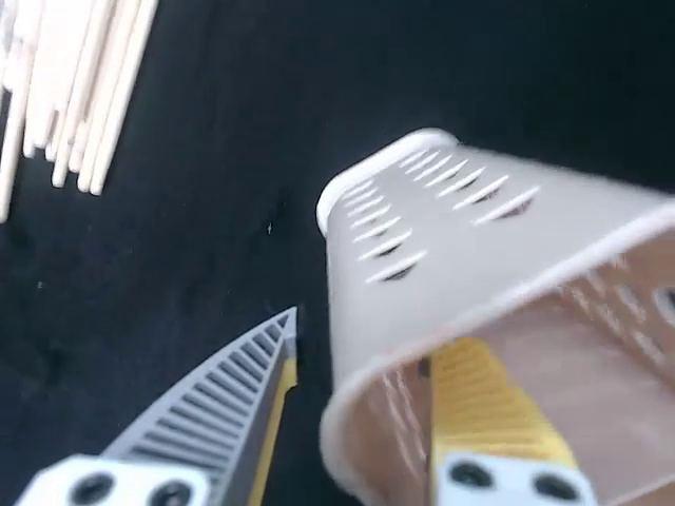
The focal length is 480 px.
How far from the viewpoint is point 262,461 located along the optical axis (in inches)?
3.86

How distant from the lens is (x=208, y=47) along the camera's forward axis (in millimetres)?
199

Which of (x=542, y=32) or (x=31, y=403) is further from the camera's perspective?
(x=31, y=403)

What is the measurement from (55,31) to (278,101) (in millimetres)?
92

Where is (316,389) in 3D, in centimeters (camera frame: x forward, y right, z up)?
(25.6, -0.5, -7.6)

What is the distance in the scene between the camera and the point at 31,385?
249mm

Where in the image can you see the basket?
(475, 242)

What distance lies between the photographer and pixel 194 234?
0.740ft

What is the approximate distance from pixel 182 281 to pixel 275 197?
62 millimetres

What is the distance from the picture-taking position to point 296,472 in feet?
0.90

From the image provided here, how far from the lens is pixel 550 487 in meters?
0.07

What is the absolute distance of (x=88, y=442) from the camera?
26.1cm

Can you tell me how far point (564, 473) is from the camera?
0.07 m

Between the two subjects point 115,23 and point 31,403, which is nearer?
point 115,23

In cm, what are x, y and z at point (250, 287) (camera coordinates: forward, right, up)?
(23.6, -3.7, -2.0)

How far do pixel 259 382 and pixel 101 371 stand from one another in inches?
7.11

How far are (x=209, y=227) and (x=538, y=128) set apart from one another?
0.16 meters
